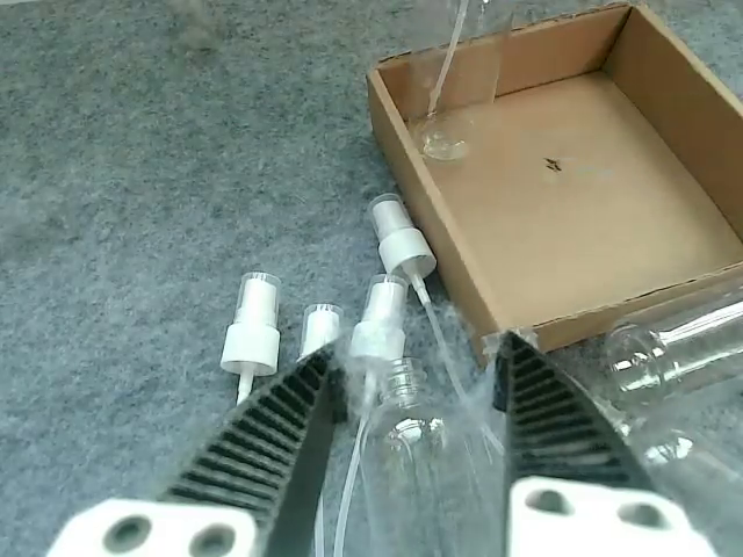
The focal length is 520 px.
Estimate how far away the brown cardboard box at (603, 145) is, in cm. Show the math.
Real size: about 15.8 cm
Endpoints: (420, 228), (728, 90)
Size in pixels = sqrt((728 - 420)^2 + (228 - 90)^2) = 338 px
Depth = focal length * real size / size in pixels = 520 * 15.8 / 338 = 24.3 cm
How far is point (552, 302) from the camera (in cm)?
23.6
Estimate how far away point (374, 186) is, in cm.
27.1
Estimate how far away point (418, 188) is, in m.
0.231
